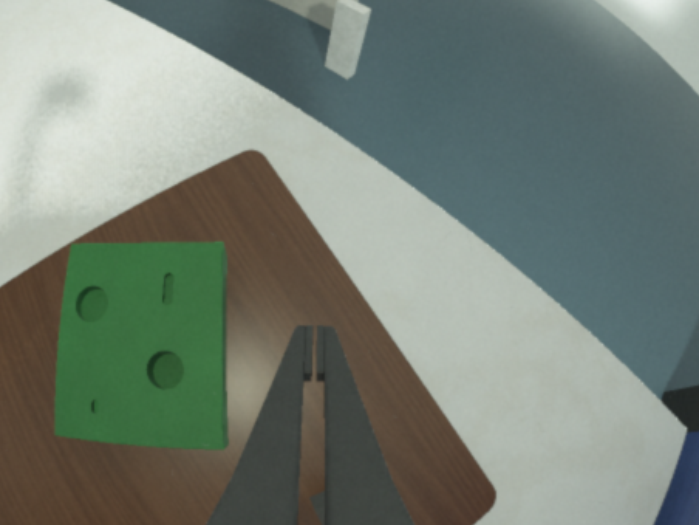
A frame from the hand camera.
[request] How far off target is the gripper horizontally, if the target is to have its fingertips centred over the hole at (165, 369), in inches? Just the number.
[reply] 3.1
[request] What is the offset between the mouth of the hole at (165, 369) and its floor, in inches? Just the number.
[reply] 0.6
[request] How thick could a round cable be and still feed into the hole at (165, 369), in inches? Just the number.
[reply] 0.9
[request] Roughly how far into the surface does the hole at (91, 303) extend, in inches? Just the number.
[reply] 0.3
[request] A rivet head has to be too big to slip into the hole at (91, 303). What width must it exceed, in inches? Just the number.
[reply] 1.0
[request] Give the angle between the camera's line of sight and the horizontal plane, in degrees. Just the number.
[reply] 67
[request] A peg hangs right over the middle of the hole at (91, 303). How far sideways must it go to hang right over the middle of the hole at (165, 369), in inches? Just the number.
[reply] 2.6
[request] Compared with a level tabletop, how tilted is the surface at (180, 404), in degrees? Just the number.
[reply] 0
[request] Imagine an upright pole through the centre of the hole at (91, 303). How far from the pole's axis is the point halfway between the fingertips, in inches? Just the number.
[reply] 5.3
